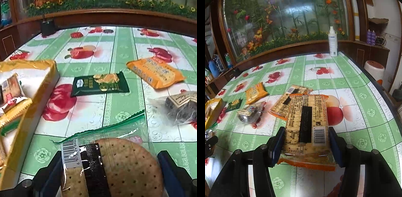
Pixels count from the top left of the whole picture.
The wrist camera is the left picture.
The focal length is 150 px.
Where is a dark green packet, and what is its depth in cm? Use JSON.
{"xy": [100, 84], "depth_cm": 23.9}
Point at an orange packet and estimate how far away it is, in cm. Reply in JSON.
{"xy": [156, 71], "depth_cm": 25.0}
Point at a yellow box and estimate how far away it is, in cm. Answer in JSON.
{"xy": [39, 109], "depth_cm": 19.0}
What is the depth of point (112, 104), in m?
0.220
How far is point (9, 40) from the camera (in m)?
0.992
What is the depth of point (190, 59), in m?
0.343
